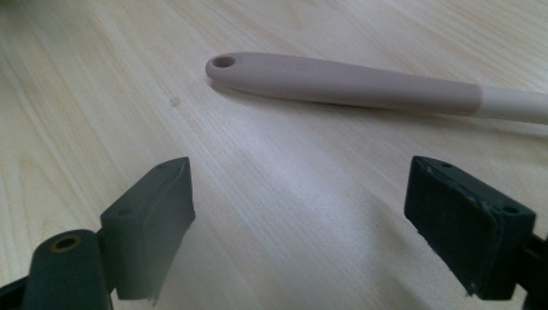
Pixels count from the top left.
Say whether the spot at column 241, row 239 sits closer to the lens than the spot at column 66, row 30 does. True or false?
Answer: true
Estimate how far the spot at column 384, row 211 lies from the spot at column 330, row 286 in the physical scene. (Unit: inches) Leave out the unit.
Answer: 1.5
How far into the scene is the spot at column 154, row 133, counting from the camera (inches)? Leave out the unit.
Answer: 5.6
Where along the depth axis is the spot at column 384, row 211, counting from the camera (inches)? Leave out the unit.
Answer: 4.6
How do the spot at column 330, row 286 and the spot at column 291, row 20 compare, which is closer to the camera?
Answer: spot at column 330, row 286
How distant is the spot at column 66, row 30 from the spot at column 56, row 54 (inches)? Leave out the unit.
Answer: 0.9
